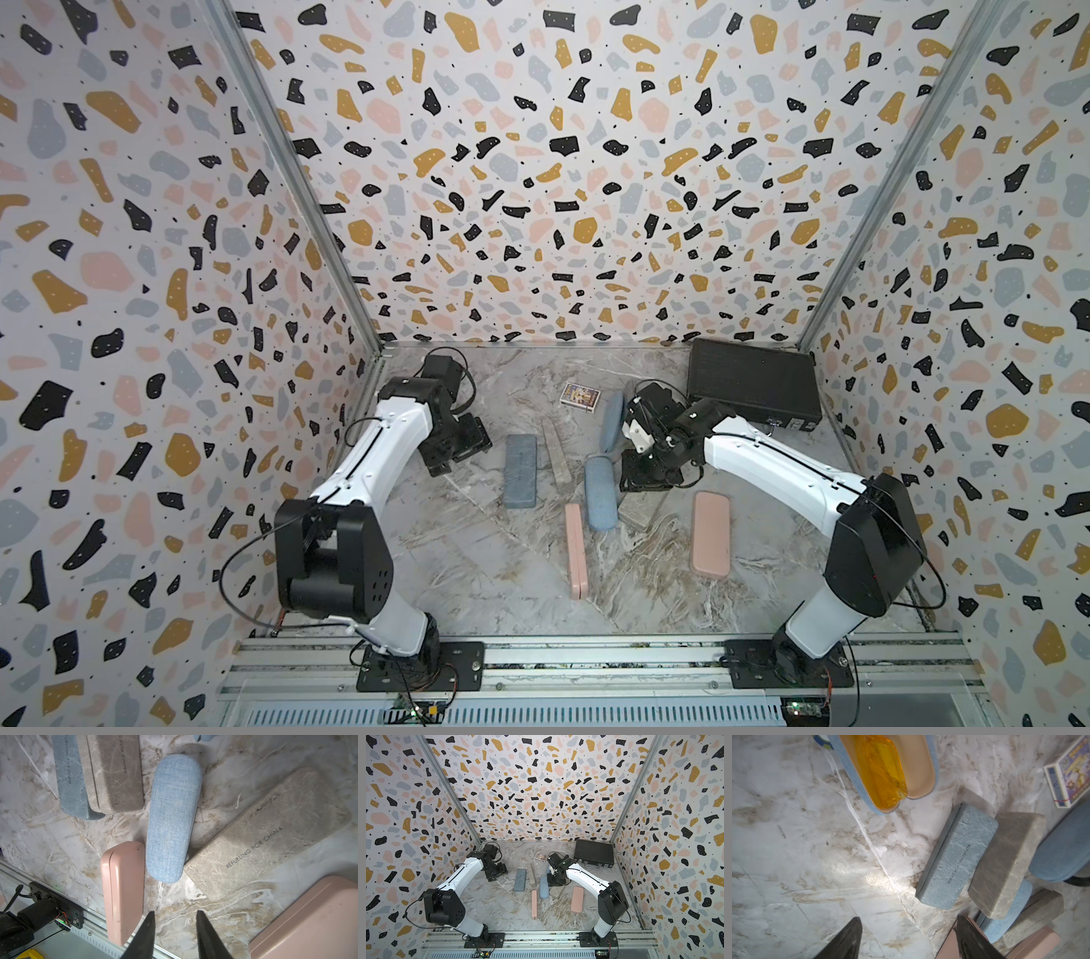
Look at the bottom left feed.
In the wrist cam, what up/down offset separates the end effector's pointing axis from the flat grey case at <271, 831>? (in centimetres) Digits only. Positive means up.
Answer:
4.2
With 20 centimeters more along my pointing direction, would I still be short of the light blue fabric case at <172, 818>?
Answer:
no
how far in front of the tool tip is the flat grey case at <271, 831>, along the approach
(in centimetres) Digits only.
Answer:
6.0
